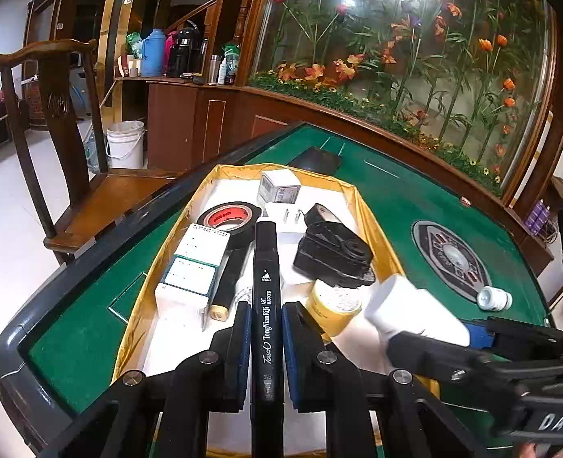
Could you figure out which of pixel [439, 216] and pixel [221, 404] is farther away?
It's pixel [439, 216].
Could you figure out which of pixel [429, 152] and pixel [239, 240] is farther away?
It's pixel [429, 152].
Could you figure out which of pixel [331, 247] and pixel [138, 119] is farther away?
It's pixel [138, 119].
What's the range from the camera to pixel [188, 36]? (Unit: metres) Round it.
It's 1.24 meters away.
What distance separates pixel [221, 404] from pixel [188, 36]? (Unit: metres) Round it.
Somewhere around 1.92 meters.
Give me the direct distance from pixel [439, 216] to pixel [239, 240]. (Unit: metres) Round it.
Somewhere around 0.45 meters.
